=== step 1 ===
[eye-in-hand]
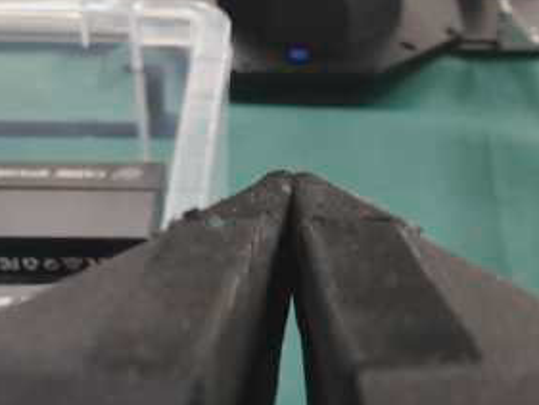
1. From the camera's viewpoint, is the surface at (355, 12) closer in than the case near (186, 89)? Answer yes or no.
no
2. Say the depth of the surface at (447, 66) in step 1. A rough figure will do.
roughly 768 mm
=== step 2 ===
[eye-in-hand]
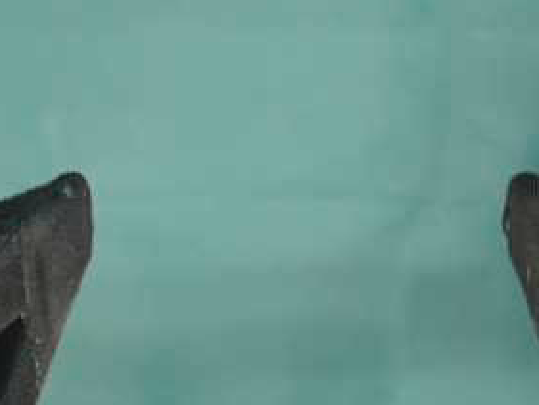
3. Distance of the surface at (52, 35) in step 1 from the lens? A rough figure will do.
roughly 513 mm
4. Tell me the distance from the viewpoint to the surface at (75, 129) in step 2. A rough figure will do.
roughly 452 mm
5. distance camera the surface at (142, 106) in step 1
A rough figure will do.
roughly 531 mm
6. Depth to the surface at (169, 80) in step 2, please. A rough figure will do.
roughly 444 mm
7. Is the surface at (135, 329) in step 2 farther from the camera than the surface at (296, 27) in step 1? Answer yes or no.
no
